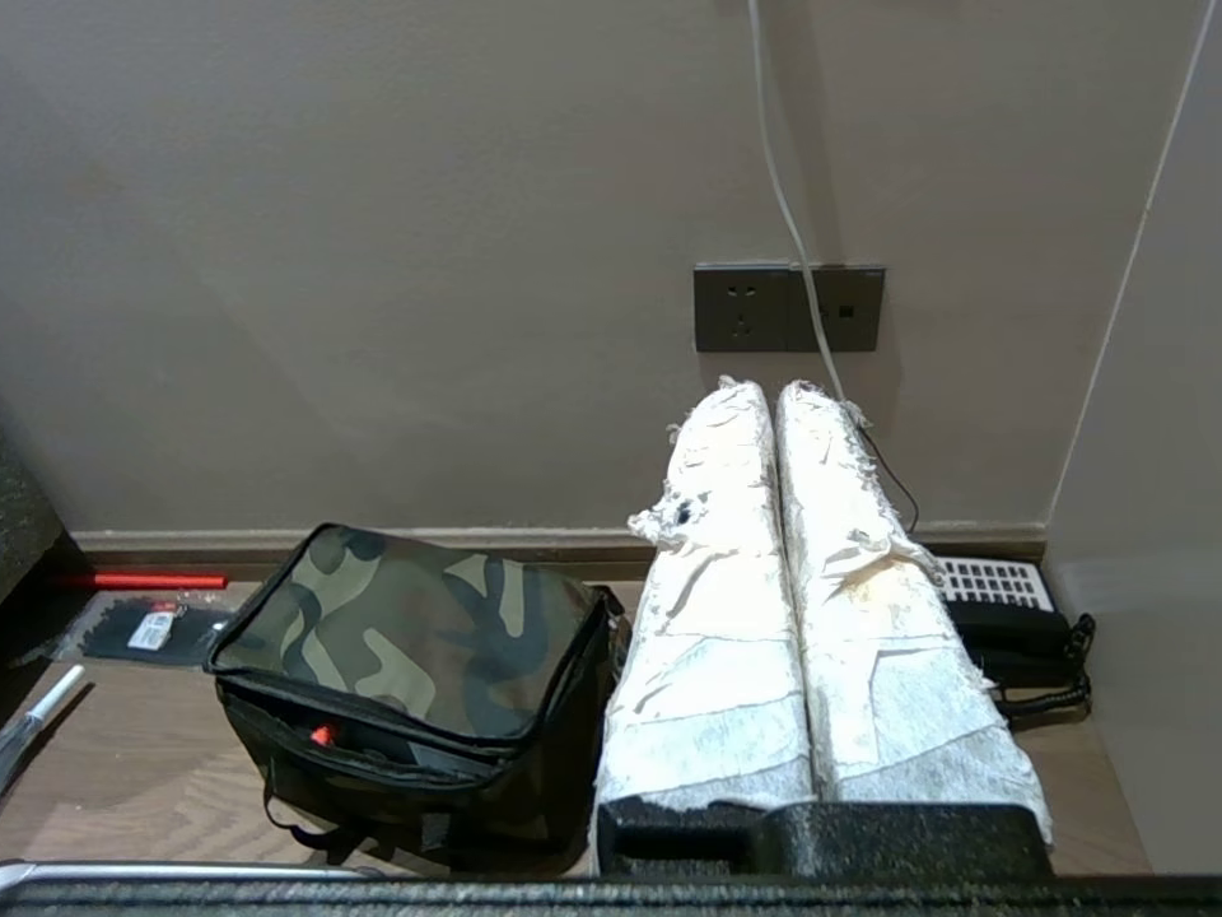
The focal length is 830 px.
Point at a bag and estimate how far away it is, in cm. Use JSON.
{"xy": [410, 631], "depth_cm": 73.4}
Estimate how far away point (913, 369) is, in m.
0.833
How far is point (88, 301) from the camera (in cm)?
79.7
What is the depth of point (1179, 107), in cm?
66.9
